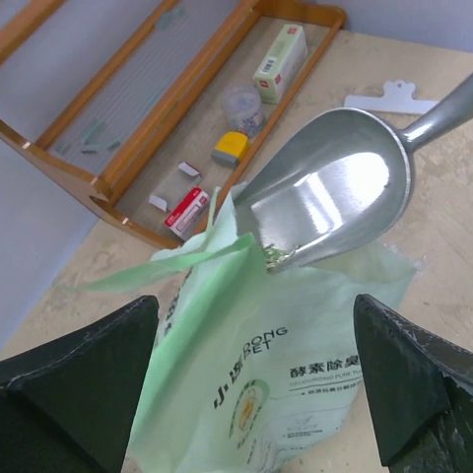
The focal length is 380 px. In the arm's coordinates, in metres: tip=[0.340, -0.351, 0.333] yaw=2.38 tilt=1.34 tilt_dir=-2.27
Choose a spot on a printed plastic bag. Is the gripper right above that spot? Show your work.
Printed plastic bag: at (252, 381)
Where the gripper would land: (313, 367)
Error right in the picture: about -0.037 m
Error up in the picture: about -0.010 m
Picture right, in the arm's axes = (cos(yaw), sin(yaw)) = (cos(2.38), sin(2.38)) = (-0.724, 0.690)
Picture up, in the arm's axes = (-sin(yaw), cos(yaw)) = (-0.690, -0.724)
Move = error right * picture right + error up * picture up = -0.037 * (-0.724, 0.690) + (-0.010) * (-0.690, -0.724) = (0.034, -0.018) m
Target = tip + move = (0.340, -0.351) + (0.034, -0.018) = (0.374, -0.369) m
Length of the move = sqrt(0.034^2 + (-0.018)^2) = 0.038 m
Lined up (within 0.02 m)? 0.038 >= 0.02, so no
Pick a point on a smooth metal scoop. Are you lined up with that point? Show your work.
Smooth metal scoop: at (335, 187)
Where the gripper would land: (313, 367)
Error right in the picture: about 0.031 m
Error up in the picture: about 0.096 m
Picture right, in the arm's axes = (cos(yaw), sin(yaw)) = (cos(2.38), sin(2.38)) = (-0.724, 0.690)
Picture up, in the arm's axes = (-sin(yaw), cos(yaw)) = (-0.690, -0.724)
Move = error right * picture right + error up * picture up = 0.031 * (-0.724, 0.690) + 0.096 * (-0.690, -0.724) = (-0.089, -0.048) m
Target = tip + move = (0.340, -0.351) + (-0.089, -0.048) = (0.251, -0.399) m
Length of the move = sqrt((-0.089)^2 + (-0.048)^2) = 0.101 m
Lined up (within 0.02 m)? 0.101 >= 0.02, so no
